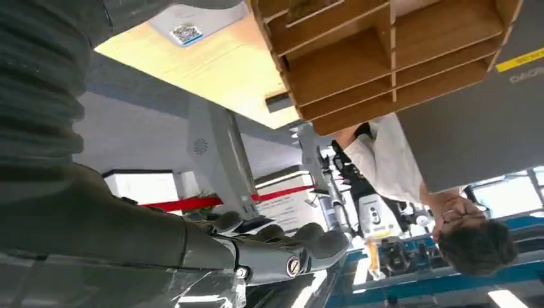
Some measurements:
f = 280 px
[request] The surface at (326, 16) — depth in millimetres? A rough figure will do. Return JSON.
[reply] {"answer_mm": 212}
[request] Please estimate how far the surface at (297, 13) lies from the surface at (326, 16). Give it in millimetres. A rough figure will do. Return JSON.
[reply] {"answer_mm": 40}
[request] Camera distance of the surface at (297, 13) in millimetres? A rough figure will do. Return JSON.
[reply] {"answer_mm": 184}
